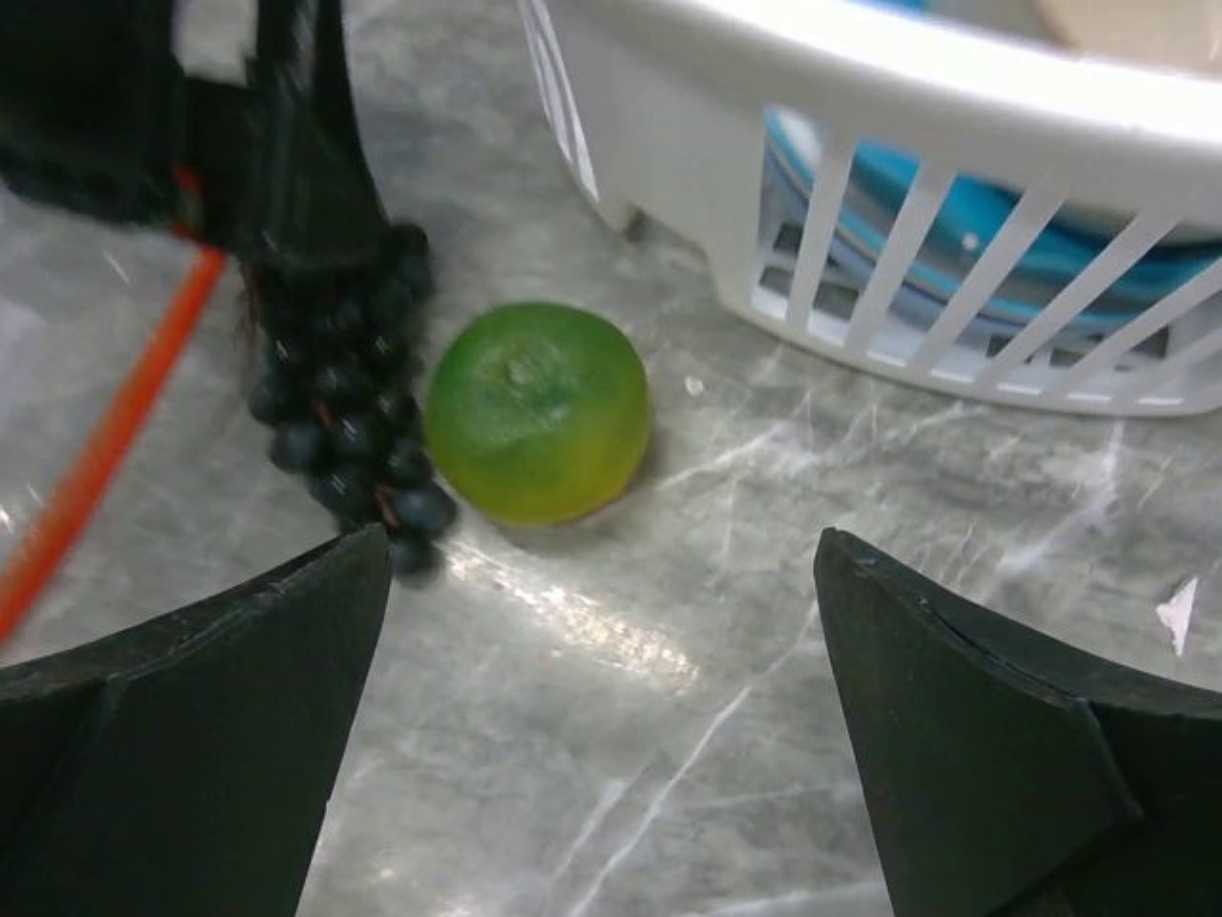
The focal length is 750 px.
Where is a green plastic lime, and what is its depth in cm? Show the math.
Pixel: (539, 411)
Opposite edges: (424, 414), (652, 414)
Size in the image = 652 - 424 = 228 px
True size ~ 7.2 cm
Distance from the camera = focal length * true size / size in the image = 750 * 7.2 / 228 = 23.7 cm
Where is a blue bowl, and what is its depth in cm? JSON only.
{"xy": [970, 211], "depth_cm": 19.7}
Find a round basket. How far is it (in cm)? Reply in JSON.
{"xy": [898, 86], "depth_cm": 13.0}
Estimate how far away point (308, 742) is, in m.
0.114
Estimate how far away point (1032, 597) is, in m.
0.247
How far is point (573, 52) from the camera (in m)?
0.207
